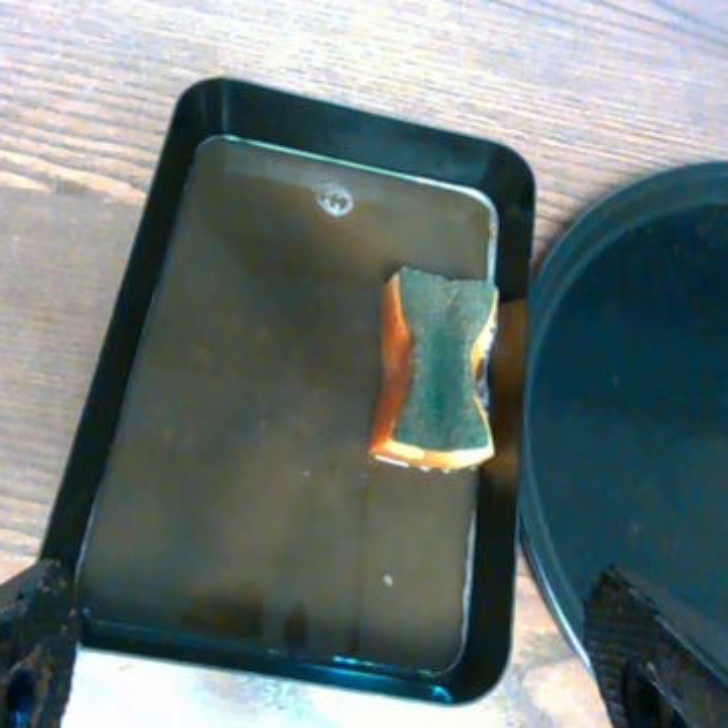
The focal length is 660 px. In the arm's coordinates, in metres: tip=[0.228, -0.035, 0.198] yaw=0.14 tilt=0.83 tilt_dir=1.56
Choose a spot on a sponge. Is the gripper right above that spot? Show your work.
Sponge: pixel (437, 310)
Going straight down, the gripper lands at: (250, 608)
Gap right in the picture: about 0.082 m
Gap up in the picture: about 0.137 m
Picture right, in the arm's axes = (cos(yaw), sin(yaw)) = (cos(0.14), sin(0.14)) = (0.990, 0.140)
Picture up, in the arm's axes = (-sin(yaw), cos(yaw)) = (-0.140, 0.990)
Move = gap right * picture right + gap up * picture up = 0.082 * (0.990, 0.140) + 0.137 * (-0.140, 0.990) = (0.062, 0.147) m
Goal = tip + move = (0.228, -0.035) + (0.062, 0.147) = (0.290, 0.112) m
Distance to move = sqrt(0.062^2 + 0.147^2) = 0.160 m
Lined up (within 0.02 m)? 0.160 >= 0.02, so no
